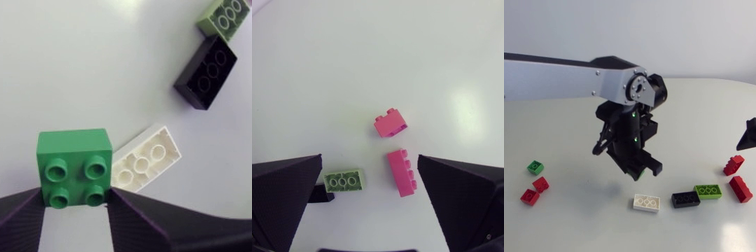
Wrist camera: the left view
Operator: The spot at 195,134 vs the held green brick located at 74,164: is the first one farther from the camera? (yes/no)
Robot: yes
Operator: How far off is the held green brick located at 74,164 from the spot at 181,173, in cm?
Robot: about 14.3 cm
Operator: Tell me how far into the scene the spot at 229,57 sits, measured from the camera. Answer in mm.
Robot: about 195 mm
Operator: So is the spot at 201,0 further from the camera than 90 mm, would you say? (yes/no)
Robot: yes
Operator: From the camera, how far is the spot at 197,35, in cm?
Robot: about 20.6 cm
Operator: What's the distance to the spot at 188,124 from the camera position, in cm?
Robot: about 21.2 cm
